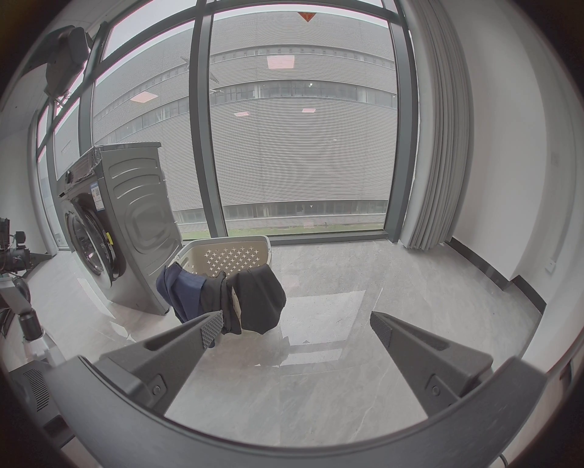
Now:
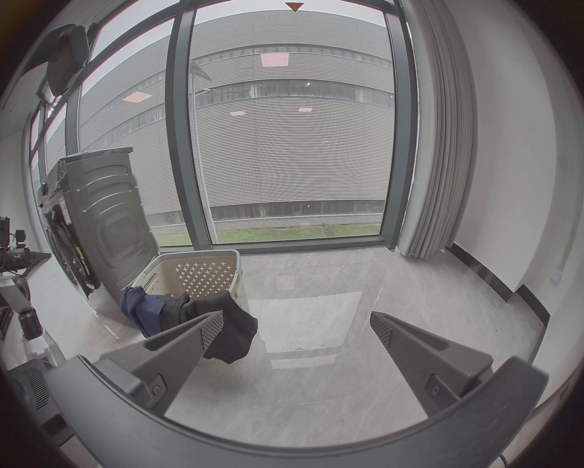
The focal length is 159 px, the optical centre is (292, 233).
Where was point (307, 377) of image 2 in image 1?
[327, 348]
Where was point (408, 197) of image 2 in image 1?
[409, 195]
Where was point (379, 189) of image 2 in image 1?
[380, 189]
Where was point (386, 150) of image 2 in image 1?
[387, 149]
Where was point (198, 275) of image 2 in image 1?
[226, 260]
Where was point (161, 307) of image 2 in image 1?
[202, 281]
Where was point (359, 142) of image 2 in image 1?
[365, 144]
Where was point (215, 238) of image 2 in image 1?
[231, 232]
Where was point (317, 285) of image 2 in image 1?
[329, 272]
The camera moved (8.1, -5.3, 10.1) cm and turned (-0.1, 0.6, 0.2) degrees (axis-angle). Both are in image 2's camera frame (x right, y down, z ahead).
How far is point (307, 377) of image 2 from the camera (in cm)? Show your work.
In image 1: (327, 348)
Lens distortion: too large to triangulate
Depth ≈ 44.0 cm
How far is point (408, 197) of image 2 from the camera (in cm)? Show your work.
In image 1: (409, 195)
Lens distortion: too large to triangulate
Depth ≈ 95.7 cm
